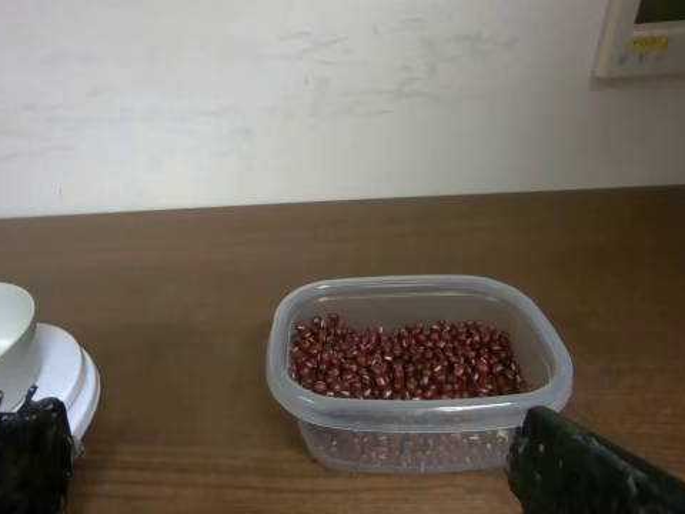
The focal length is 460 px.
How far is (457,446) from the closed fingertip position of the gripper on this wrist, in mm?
184

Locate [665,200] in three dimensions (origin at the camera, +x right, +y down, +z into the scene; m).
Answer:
(0.396, -0.070, 0.606)

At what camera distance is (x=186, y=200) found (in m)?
0.619

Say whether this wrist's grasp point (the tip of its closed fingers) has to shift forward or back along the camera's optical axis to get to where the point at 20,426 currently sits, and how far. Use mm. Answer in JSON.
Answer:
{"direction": "back", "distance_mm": 20}

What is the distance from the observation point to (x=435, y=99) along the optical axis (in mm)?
576

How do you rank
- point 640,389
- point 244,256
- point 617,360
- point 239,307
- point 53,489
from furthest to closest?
point 244,256 > point 239,307 > point 617,360 > point 640,389 > point 53,489

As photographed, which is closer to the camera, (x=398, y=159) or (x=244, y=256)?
(x=244, y=256)

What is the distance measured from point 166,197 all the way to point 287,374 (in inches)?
17.70

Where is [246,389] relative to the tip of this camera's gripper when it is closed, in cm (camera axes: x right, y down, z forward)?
(-6.1, 6.2, 23.9)

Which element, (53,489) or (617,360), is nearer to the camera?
(53,489)

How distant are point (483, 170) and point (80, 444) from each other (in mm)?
544

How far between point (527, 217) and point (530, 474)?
0.522 metres

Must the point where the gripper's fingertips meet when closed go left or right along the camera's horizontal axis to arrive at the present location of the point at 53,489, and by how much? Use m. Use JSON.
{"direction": "left", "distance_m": 0.046}

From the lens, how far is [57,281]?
46.4 cm

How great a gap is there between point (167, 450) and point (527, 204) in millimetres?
508

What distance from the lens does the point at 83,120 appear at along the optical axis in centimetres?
55.6

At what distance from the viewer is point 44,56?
517 mm

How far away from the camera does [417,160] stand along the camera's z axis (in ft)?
2.012

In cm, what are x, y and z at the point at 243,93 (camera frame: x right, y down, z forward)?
(-12.2, -20.0, 55.6)

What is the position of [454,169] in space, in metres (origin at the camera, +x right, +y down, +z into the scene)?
(0.144, -0.115, 0.622)

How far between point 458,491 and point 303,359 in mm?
114

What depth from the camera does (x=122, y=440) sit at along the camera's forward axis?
0.960 ft

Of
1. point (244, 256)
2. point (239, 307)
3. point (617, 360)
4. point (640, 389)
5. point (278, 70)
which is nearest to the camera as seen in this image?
point (640, 389)

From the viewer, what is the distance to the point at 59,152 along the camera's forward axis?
22.55 inches

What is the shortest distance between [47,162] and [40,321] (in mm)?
278

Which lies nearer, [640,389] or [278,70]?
[640,389]

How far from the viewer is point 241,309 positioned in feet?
1.380
